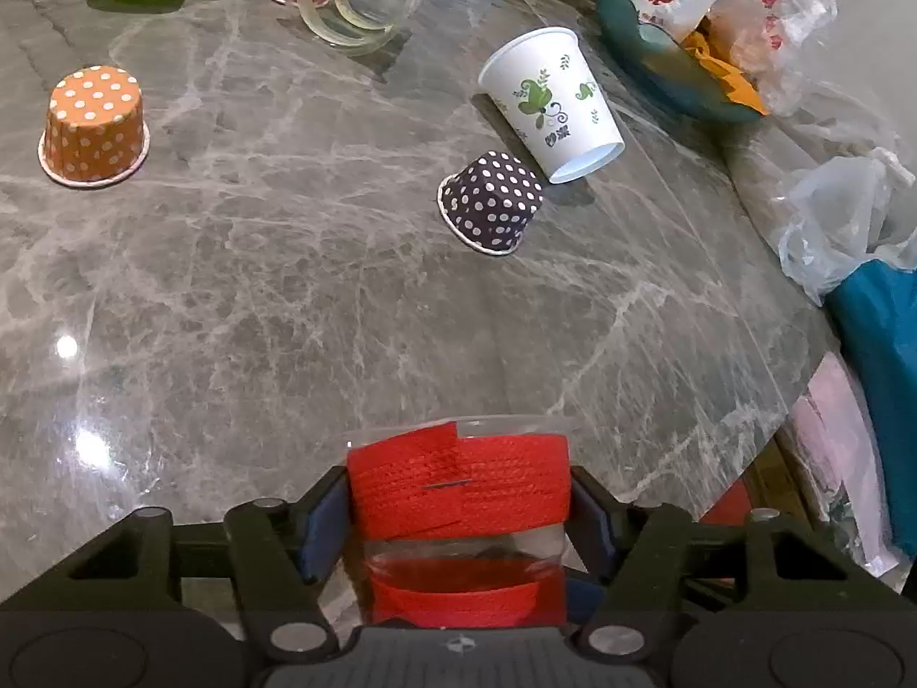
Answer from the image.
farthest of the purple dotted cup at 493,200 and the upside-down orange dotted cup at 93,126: the purple dotted cup
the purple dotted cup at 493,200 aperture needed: 4.3 centimeters
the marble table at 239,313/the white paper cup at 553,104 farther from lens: the white paper cup
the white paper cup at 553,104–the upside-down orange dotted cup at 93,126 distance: 22.8 centimeters
